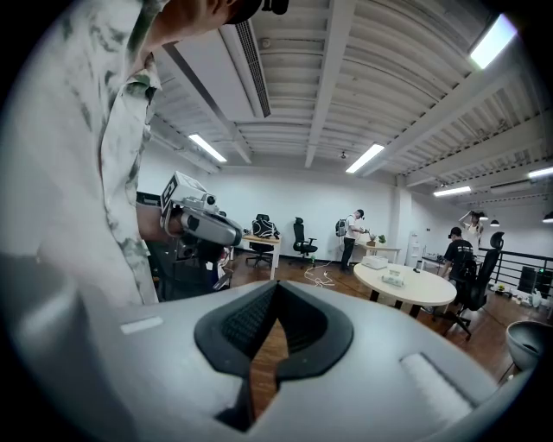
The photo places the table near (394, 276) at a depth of seventy-five centimetres.
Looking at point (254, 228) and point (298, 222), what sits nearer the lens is point (254, 228).
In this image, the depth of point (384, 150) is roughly two hundred eighteen centimetres.
